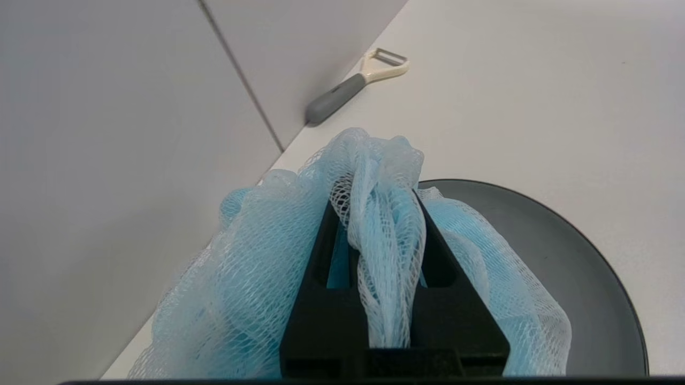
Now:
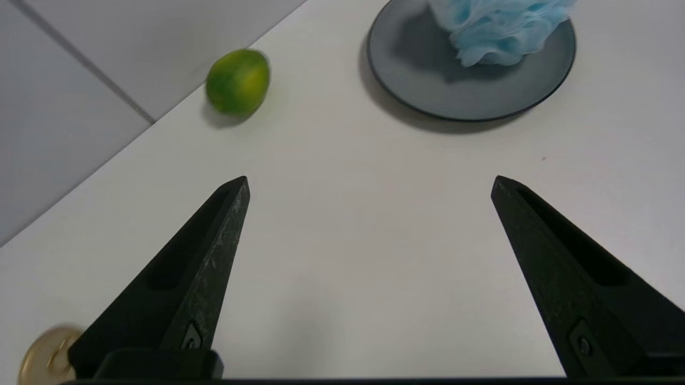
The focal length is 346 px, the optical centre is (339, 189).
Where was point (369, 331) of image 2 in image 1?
out of view
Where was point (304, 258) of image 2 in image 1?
out of view
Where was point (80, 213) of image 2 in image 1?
out of view
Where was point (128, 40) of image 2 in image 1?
out of view
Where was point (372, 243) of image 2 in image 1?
out of view
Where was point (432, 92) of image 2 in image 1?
out of view
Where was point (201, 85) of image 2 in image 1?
out of view
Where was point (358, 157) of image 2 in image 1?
out of view
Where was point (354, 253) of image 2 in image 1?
out of view
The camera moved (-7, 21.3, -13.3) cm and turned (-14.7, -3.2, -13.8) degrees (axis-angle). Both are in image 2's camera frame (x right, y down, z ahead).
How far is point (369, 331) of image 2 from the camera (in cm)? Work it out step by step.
In image 1: out of view, so can't triangulate
Depth ≈ 30.6 cm
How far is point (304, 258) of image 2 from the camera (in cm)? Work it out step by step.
In image 1: out of view, so can't triangulate
Depth ≈ 34.4 cm
